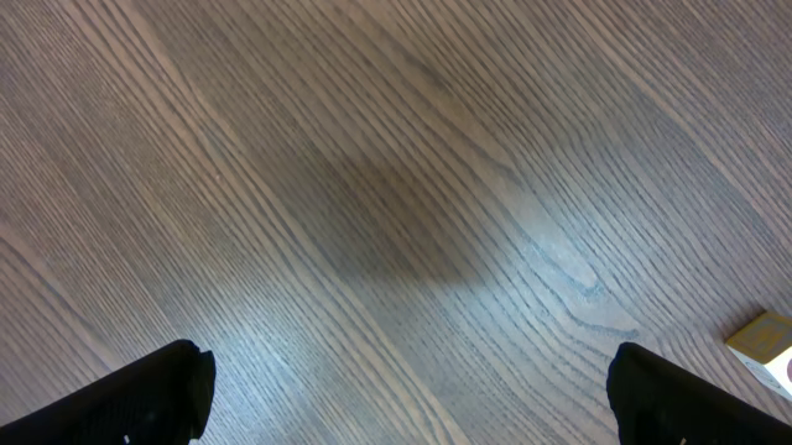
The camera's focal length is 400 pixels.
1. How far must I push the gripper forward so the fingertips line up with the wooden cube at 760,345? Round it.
9 cm
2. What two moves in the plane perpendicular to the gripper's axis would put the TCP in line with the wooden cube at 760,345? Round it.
right by 19 cm, then down by 8 cm
